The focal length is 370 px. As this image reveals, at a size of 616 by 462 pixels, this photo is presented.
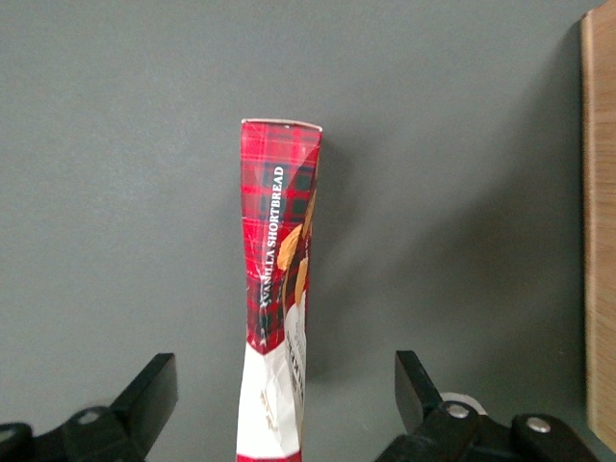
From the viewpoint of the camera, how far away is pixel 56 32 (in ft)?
0.856

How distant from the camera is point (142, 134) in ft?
0.912

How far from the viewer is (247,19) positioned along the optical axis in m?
0.265

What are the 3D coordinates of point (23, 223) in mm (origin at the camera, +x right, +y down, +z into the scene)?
(-222, -9, 287)

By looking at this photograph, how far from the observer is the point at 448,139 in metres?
0.290

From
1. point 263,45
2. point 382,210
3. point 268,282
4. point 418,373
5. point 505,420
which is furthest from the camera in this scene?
point 505,420

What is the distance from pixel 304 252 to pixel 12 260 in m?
0.232

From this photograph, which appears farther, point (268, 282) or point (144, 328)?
point (144, 328)

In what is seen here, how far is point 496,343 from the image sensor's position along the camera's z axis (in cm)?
32.9

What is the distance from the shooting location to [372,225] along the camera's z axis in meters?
0.301

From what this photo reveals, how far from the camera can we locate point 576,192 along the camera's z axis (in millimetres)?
303

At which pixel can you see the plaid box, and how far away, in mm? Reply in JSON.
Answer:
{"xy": [280, 260], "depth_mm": 190}

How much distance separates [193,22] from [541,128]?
0.274 metres

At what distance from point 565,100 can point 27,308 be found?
458mm

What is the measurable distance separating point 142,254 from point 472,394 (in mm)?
312

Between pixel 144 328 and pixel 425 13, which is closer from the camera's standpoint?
pixel 425 13

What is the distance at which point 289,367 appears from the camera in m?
0.218

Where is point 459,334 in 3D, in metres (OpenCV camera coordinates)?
(0.130, 0.086, 0.325)
